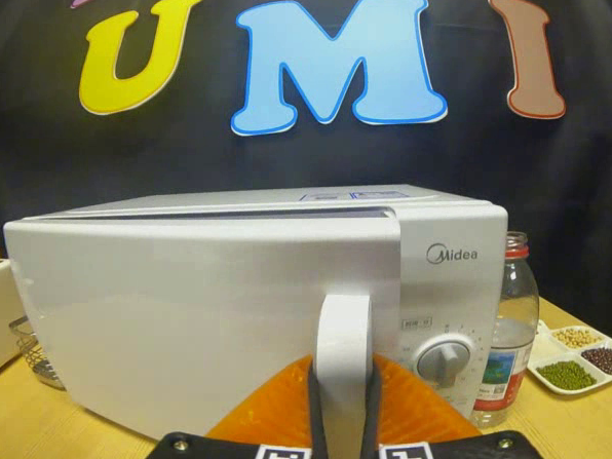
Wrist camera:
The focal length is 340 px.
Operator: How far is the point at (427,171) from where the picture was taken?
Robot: 49 centimeters
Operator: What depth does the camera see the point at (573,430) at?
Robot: 18 centimeters
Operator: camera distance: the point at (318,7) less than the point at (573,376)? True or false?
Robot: false
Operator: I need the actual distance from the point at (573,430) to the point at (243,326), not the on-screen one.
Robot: 33 centimeters
